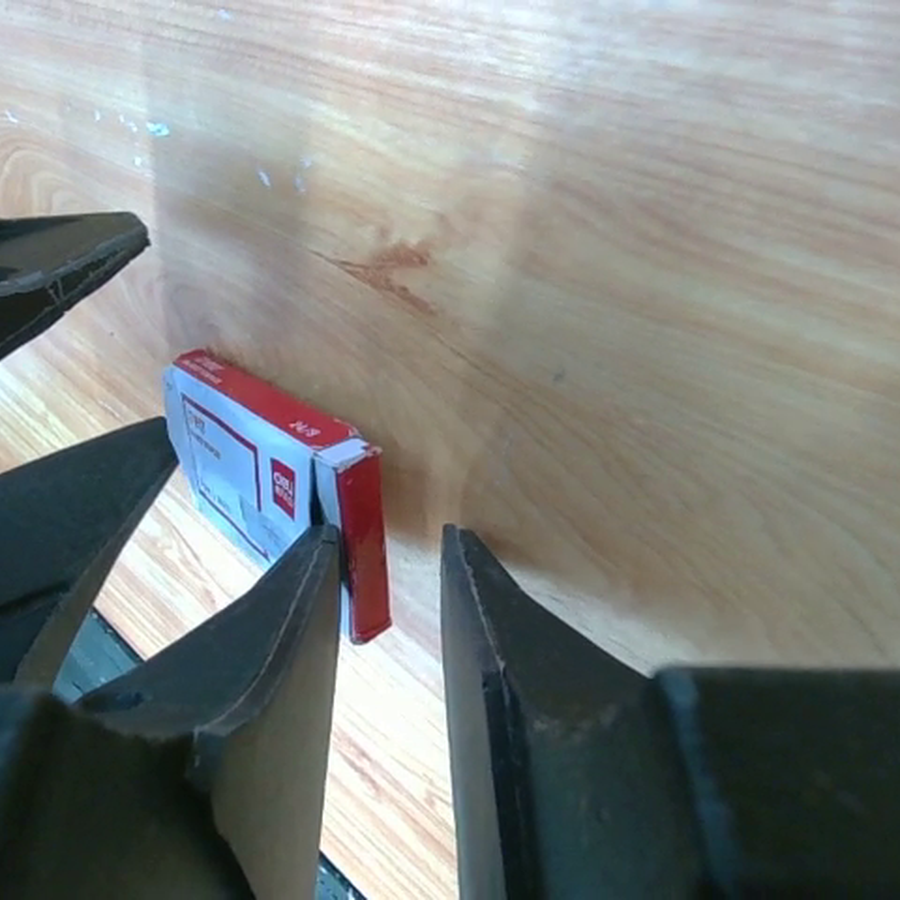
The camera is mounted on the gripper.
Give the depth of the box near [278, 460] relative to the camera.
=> 15.9 cm from the camera.
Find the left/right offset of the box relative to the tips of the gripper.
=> Just about 1.6 cm left.
